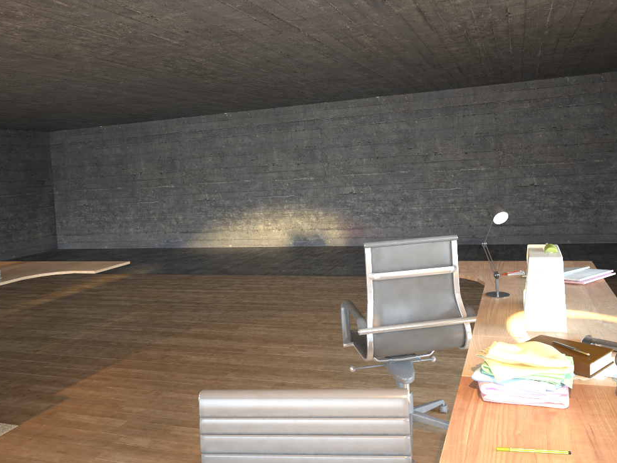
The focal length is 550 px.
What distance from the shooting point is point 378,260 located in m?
2.53

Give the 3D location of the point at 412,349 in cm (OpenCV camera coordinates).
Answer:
(47, 53, 257)

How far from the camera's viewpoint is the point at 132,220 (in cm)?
1162

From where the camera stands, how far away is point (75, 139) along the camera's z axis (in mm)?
11898

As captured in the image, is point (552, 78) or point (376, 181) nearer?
point (552, 78)

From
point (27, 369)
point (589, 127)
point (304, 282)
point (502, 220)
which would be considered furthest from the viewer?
point (589, 127)

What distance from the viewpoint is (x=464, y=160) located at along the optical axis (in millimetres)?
9093

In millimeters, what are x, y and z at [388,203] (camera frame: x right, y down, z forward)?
(1396, -495, 9645)

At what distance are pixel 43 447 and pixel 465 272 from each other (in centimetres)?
240

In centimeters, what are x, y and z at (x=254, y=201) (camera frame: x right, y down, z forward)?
(-103, -57, 1056)

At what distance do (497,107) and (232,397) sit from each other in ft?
27.8

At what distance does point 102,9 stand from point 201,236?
7661mm

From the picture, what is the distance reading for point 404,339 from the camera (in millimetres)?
2540

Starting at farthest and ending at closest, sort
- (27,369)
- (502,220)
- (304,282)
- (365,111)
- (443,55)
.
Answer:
(365,111) → (304,282) → (443,55) → (27,369) → (502,220)

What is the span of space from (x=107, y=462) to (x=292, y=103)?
7.60 meters

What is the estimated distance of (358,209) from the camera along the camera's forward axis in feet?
32.3

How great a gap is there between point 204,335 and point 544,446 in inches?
153

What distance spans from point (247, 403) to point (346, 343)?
5.07ft

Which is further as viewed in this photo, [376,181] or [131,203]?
[131,203]

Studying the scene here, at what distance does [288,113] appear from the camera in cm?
1008

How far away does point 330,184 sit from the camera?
393 inches

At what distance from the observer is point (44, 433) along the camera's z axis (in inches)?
125
